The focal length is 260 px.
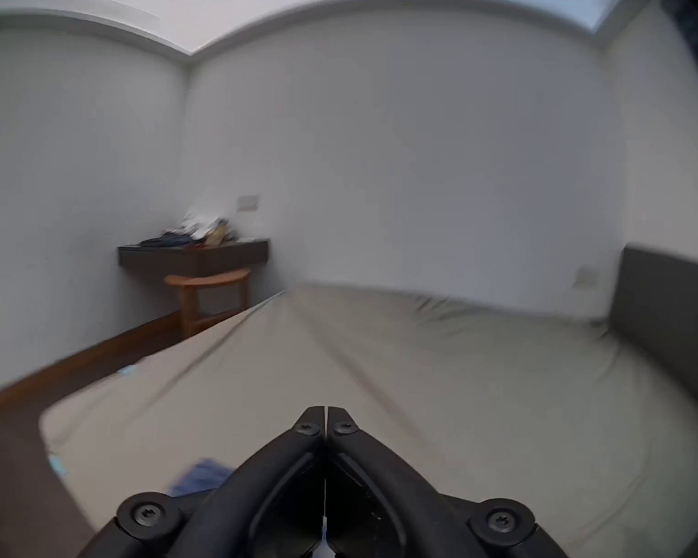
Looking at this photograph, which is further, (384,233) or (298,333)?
(384,233)

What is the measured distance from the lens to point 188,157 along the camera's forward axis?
1746mm

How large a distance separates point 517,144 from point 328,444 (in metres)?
1.639

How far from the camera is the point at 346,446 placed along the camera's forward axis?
0.234ft

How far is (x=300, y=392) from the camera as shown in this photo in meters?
0.587

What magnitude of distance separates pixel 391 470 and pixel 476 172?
150.6cm

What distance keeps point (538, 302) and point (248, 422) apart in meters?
1.536

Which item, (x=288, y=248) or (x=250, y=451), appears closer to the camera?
(x=250, y=451)

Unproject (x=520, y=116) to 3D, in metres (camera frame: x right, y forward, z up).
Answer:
(0.989, 1.089, 0.934)

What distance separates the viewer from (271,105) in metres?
1.477

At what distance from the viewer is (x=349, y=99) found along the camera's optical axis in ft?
4.417

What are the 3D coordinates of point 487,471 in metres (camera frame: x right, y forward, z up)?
(0.272, 0.354, -0.357)

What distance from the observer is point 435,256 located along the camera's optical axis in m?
1.382

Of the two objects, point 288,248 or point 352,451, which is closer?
point 352,451

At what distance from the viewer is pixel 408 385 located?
2.135 feet

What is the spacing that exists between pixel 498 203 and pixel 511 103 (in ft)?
2.086

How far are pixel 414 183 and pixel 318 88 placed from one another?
88.2cm

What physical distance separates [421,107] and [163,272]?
5.658 ft

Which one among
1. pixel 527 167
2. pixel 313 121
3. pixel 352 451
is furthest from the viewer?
pixel 313 121

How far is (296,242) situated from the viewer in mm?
1597

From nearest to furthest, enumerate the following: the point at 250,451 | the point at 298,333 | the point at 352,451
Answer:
the point at 352,451
the point at 250,451
the point at 298,333

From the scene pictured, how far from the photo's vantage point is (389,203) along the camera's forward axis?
55.35 inches

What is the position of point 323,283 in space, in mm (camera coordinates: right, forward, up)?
(-158, 1591, -25)
